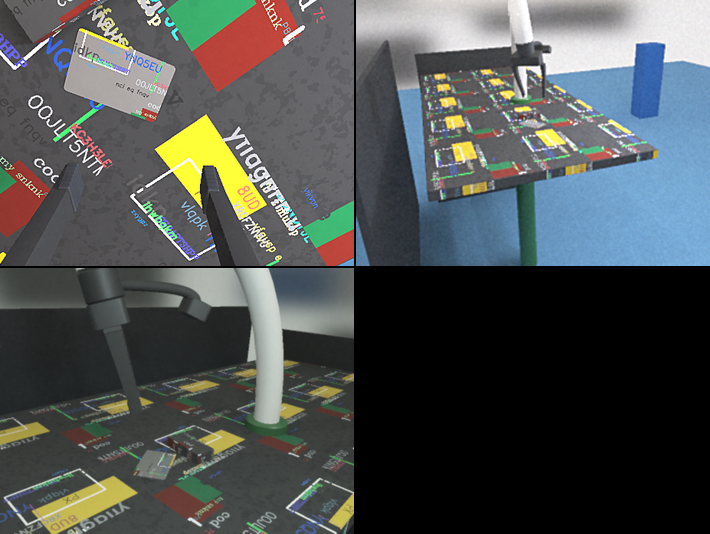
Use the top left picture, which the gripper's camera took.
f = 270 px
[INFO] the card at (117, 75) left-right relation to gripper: left
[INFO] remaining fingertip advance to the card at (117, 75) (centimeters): 12
